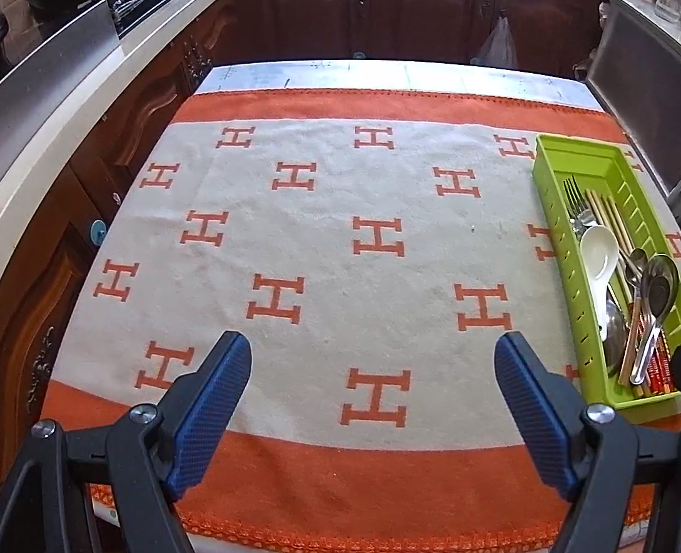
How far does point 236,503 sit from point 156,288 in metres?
0.205

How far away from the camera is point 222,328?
312 millimetres

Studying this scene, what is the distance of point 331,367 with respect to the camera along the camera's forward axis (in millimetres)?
290

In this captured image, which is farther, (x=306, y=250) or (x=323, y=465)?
(x=306, y=250)

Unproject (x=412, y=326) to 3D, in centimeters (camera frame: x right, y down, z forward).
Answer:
(5.7, 4.1, 30.4)

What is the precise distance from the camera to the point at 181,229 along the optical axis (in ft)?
1.227

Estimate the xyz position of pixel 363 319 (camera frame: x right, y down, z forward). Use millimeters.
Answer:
(18, 35, 310)

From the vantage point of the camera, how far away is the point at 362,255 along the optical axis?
0.343 meters

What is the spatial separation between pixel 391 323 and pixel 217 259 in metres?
0.171

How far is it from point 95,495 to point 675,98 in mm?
1166

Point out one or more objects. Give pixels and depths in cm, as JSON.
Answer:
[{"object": "worktop", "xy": [284, 76], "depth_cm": 53.7}, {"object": "cream cloth", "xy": [322, 273], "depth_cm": 33.7}]

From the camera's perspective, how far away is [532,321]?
0.295m

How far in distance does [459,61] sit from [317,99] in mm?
763

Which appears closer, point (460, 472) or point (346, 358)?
point (460, 472)

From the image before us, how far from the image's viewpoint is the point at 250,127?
1.512 ft

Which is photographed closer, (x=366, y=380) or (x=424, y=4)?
(x=366, y=380)

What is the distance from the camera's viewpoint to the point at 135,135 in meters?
0.535

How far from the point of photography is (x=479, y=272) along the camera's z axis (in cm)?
32.6
